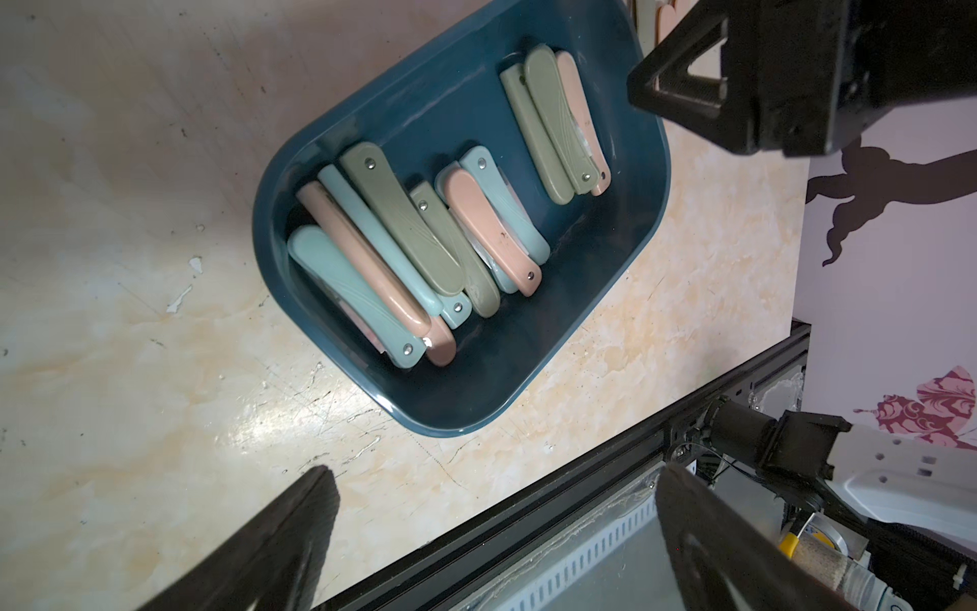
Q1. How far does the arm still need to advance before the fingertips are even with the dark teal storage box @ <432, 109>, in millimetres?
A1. 178 mm

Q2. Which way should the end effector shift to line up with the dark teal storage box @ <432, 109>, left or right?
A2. left

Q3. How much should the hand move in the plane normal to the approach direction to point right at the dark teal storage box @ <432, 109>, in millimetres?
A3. 36 mm left / 90 mm up

